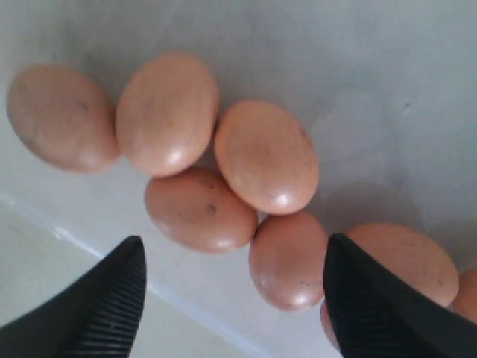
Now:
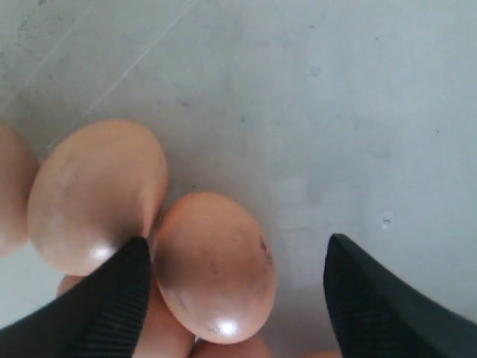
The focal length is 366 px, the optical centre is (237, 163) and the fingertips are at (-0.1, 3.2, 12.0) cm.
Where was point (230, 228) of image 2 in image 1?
[274, 121]
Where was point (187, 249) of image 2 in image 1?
[243, 139]
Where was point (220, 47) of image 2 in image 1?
out of view
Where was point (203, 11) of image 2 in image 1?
out of view
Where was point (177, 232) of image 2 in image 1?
[233, 129]
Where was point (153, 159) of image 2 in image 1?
[204, 80]
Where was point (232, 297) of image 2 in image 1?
[285, 168]
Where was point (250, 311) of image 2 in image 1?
[301, 178]
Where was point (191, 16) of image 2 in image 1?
out of view
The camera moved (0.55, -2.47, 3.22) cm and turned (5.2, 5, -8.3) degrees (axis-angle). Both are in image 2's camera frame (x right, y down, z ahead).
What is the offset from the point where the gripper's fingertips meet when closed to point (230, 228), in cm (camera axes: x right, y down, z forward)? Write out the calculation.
Match in image 1: (274, 121)
Lens distortion: small
Without the rotation = (274, 121) rotated by (-5.2, -5, 8.3) degrees = (245, 158)
Disparity in y = 158 - 228 = -70 px
Pixels from centre = 158 - 163 = -5 px
Depth = (focal length * move down - pixels from centre * move ahead) / disparity = (366 * (-2.47) - (-5) * 3.22) / (-70) = (-904.02 - (-16.1)) / (-70) = -887.92 / (-70) = 12.7 cm
Right of the camera = (x - centre x) * depth / focal length = (230 - 237) * 12.7 / 366 = -0.2 cm
Down from the camera = (y - centre y) * depth / focal length = (228 - 163) * 12.7 / 366 = 2.3 cm
Offset = (right, down, depth) - fingertips = (-0.2, 2.3, 12.7) - (-0.1, 3.2, 12.0) = (-0.1, -0.9, 0.7) cm
Between the fingers? maybe
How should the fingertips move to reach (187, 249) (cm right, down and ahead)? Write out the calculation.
Match in image 1: (243, 139)
Lens distortion: small
Without the rotation = (243, 139) rotated by (-5.2, -5, 8.3) degrees = (212, 171)
Disparity in y = 171 - 249 = -78 px
Pixels from centre = 171 - 163 = 8 px
Depth = (focal length * move down - pixels from centre * move ahead) / disparity = (366 * (-2.47) - 8 * 3.22) / (-78) = (-904.02 - 25.76) / (-78) = -929.78 / (-78) = 11.9 cm
Right of the camera = (x - centre x) * depth / focal length = (187 - 237) * 11.9 / 366 = -1.6 cm
Down from the camera = (y - centre y) * depth / focal length = (249 - 163) * 11.9 / 366 = 2.8 cm
Offset = (right, down, depth) - fingertips = (-1.6, 2.8, 11.9) - (-0.1, 3.2, 12.0) = (-1.5, -0.4, -0.1) cm
Between the fingers? yes
